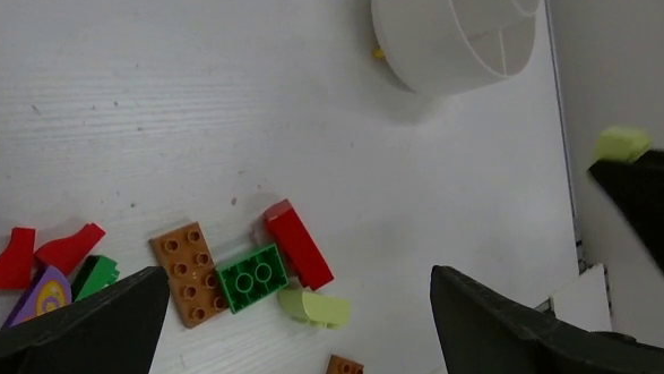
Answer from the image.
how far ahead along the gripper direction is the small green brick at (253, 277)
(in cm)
8.4
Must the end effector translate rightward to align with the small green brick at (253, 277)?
Nope.
